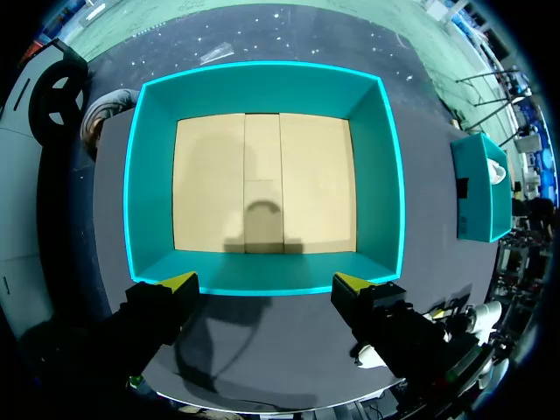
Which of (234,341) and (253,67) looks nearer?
(253,67)

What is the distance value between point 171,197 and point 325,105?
0.34 metres

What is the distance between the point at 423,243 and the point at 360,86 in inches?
15.27

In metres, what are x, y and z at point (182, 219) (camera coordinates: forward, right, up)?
(0.322, -0.173, -0.018)

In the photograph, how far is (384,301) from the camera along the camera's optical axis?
6.0 cm

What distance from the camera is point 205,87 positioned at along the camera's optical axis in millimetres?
229

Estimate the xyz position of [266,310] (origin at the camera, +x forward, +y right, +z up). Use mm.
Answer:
(333, -15, -202)

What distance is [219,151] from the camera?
32.1cm

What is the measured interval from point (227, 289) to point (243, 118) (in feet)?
0.96

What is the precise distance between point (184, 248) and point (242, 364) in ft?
1.05

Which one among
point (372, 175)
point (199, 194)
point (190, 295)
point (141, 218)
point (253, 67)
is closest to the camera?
point (190, 295)

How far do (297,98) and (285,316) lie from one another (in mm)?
413

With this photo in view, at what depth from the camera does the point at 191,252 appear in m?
0.32

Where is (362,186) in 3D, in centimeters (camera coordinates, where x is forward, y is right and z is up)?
(30.5, 16.0, 4.1)

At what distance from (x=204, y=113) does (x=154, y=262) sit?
0.28m

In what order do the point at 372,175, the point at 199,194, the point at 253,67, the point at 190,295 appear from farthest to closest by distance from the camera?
the point at 199,194, the point at 372,175, the point at 253,67, the point at 190,295

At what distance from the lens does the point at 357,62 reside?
33.1 cm

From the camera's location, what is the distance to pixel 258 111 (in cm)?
31.7

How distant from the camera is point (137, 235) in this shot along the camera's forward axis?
0.21 metres

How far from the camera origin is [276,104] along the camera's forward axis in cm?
29.5

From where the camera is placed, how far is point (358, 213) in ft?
1.07

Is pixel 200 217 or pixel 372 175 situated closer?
pixel 372 175
